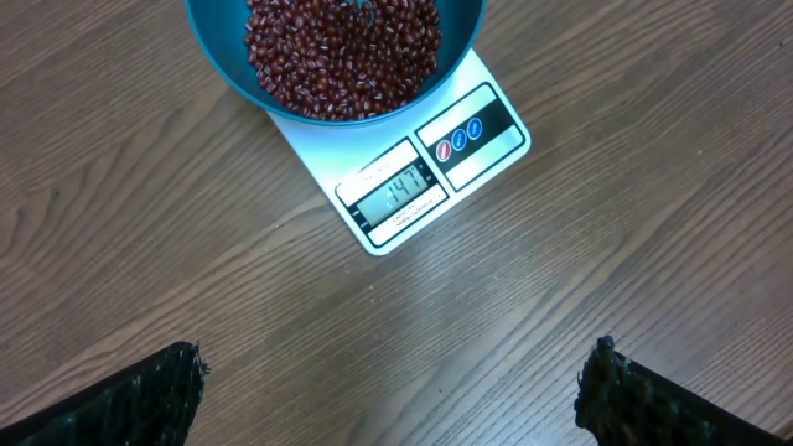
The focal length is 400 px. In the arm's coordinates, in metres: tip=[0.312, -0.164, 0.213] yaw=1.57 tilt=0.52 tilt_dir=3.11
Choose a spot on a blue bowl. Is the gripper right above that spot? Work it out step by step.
Blue bowl: pixel (227, 47)
Going straight down, the gripper lands at: (391, 284)
Offset right in the image ~ -0.103 m
Offset up in the image ~ 0.150 m
Image right, in the arm's axes = (cos(yaw), sin(yaw)) = (cos(1.57), sin(1.57)) = (0.001, 1.000)
Image up, in the arm's axes = (-sin(yaw), cos(yaw)) = (-1.000, 0.001)
Move = offset right * image right + offset up * image up = -0.103 * (0.001, 1.000) + 0.150 * (-1.000, 0.001) = (-0.150, -0.103) m
Target = tip + move = (0.312, -0.164) + (-0.150, -0.103) = (0.162, -0.267) m
Length of the move = sqrt((-0.150)**2 + (-0.103)**2) = 0.182 m
Lined up (within 0.02 m)? 0.182 >= 0.02, so no
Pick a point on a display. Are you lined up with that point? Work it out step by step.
Display: pixel (394, 193)
Going straight down, the gripper lands at: (391, 284)
Offset right in the image ~ 0.002 m
Offset up in the image ~ 0.069 m
Image right, in the arm's axes = (cos(yaw), sin(yaw)) = (cos(1.57), sin(1.57)) = (0.001, 1.000)
Image up, in the arm's axes = (-sin(yaw), cos(yaw)) = (-1.000, 0.001)
Move = offset right * image right + offset up * image up = 0.002 * (0.001, 1.000) + 0.069 * (-1.000, 0.001) = (-0.069, 0.002) m
Target = tip + move = (0.312, -0.164) + (-0.069, 0.002) = (0.243, -0.162) m
Length of the move = sqrt((-0.069)**2 + 0.002**2) = 0.069 m
Lined up (within 0.02 m)? 0.069 >= 0.02, so no
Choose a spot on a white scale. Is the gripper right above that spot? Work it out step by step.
White scale: pixel (398, 167)
Going straight down, the gripper lands at: (391, 284)
Offset right in the image ~ 0.004 m
Offset up in the image ~ 0.088 m
Image right, in the arm's axes = (cos(yaw), sin(yaw)) = (cos(1.57), sin(1.57)) = (0.001, 1.000)
Image up, in the arm's axes = (-sin(yaw), cos(yaw)) = (-1.000, 0.001)
Move = offset right * image right + offset up * image up = 0.004 * (0.001, 1.000) + 0.088 * (-1.000, 0.001) = (-0.088, 0.004) m
Target = tip + move = (0.312, -0.164) + (-0.088, 0.004) = (0.224, -0.160) m
Length of the move = sqrt((-0.088)**2 + 0.004**2) = 0.088 m
Lined up (within 0.02 m)? 0.088 >= 0.02, so no
